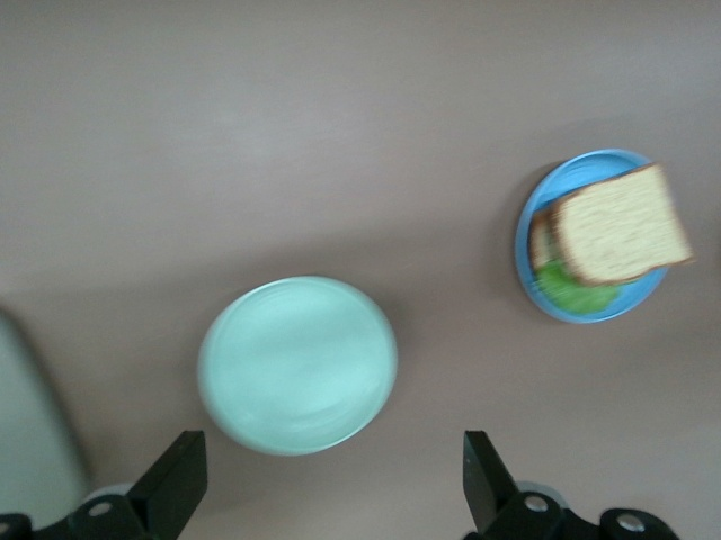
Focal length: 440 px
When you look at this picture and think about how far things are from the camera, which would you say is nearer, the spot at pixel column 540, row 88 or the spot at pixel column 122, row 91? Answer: spot at pixel column 122, row 91
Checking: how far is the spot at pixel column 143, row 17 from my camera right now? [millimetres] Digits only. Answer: 393
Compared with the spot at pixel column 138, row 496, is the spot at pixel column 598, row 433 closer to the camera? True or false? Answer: false
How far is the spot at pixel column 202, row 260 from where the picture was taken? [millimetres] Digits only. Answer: 445
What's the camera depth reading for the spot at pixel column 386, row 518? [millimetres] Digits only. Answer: 545
